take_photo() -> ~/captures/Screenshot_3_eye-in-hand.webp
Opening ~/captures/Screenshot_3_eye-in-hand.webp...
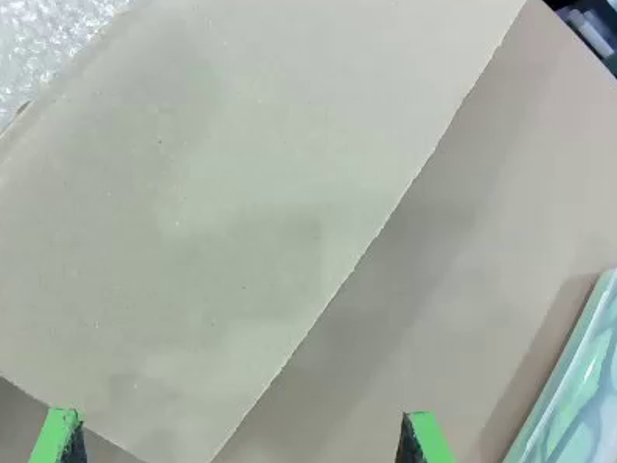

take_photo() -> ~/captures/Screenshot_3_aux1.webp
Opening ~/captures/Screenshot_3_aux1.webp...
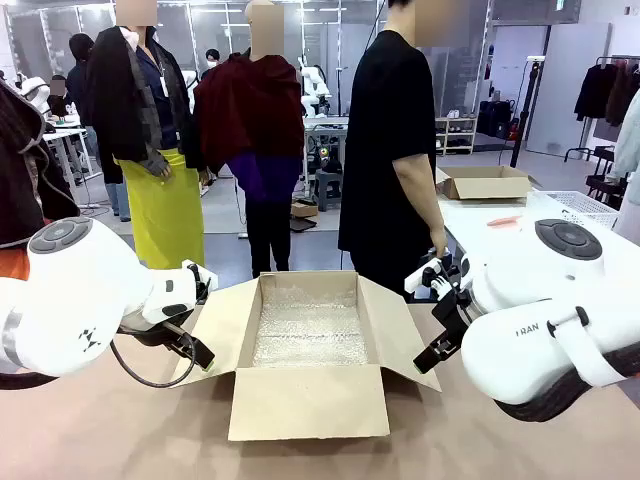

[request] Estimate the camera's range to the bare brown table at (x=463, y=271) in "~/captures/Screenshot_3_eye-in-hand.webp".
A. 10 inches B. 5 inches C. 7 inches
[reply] A. 10 inches
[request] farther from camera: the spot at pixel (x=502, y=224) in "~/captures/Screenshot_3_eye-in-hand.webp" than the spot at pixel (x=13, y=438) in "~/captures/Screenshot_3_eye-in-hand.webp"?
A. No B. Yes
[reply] B. Yes
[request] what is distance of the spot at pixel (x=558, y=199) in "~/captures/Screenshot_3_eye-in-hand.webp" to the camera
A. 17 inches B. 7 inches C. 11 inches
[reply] C. 11 inches
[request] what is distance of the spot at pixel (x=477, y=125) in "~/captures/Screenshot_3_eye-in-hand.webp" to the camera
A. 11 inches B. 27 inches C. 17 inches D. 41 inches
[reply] A. 11 inches
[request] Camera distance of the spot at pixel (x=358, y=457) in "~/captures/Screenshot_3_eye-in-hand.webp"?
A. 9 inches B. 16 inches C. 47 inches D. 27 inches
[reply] A. 9 inches
